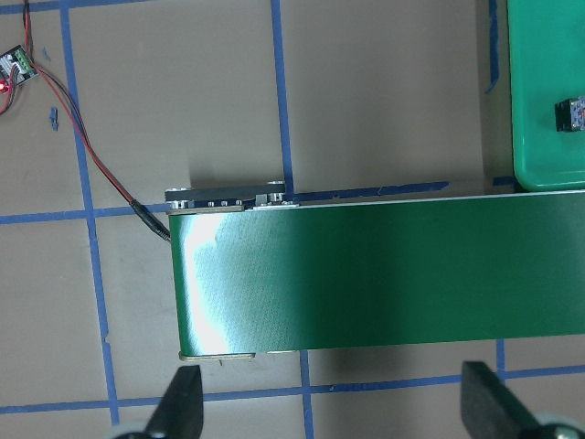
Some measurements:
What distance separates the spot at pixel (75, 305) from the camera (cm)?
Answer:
51.6 centimeters
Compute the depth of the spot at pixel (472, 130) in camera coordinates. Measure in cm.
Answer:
49.2 centimeters
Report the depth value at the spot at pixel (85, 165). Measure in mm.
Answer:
498 millimeters
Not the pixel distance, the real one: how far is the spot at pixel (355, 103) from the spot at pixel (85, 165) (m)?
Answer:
0.324 meters
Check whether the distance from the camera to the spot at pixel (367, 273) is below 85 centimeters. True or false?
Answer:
true
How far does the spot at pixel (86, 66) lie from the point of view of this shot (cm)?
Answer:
48.7 centimeters
